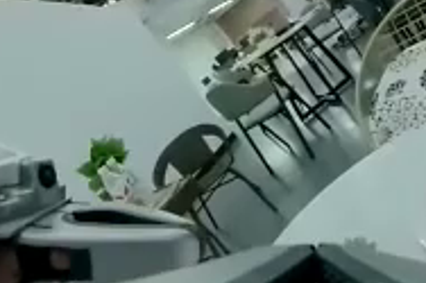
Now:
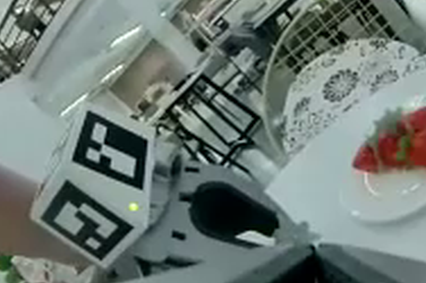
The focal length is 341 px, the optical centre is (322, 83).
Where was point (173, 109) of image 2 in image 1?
[271, 53]
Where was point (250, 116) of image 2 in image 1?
[343, 74]
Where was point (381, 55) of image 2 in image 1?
out of view
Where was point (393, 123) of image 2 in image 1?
out of view
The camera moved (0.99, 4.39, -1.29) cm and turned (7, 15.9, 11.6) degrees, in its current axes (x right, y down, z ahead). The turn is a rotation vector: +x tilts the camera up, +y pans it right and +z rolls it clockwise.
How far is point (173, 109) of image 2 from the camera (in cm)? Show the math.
In image 1: (271, 53)
Lens distortion: too large to triangulate
Depth by eye ≈ 277.7 cm
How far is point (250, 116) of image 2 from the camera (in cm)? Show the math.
In image 1: (343, 74)
Lens distortion: small
Without the rotation = (343, 74) rotated by (-7, -15.9, -11.6) degrees = (250, 122)
Shift in y = 122 - 116 = 6 px, too small to triangulate
Depth by eye ≈ 321.5 cm
